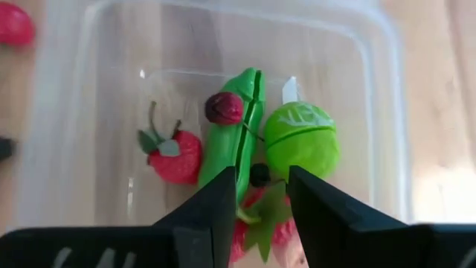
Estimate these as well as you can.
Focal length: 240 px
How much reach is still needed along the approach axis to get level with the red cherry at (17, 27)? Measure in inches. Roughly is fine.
2

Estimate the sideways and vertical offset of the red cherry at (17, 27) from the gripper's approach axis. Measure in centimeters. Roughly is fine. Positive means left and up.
[14, 7]

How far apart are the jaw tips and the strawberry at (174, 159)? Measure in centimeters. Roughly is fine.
6

